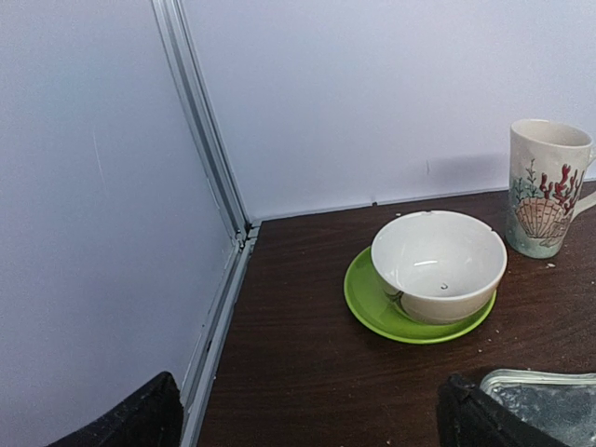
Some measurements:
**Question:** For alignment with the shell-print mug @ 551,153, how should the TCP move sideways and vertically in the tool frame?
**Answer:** 22.3 cm right, then 6.2 cm up

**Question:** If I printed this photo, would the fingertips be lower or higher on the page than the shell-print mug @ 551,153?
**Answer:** Lower

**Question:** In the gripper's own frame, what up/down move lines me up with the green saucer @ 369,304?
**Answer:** 9.3 cm down

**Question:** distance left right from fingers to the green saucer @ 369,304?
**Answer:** 5.7 cm right

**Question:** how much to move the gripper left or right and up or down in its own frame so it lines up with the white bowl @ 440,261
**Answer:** 13.0 cm right, then 5.9 cm down

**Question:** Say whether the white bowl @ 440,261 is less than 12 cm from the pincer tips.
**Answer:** No

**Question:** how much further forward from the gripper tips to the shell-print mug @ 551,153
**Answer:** 17.0 cm

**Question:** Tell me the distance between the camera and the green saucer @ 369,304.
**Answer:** 28.5 cm

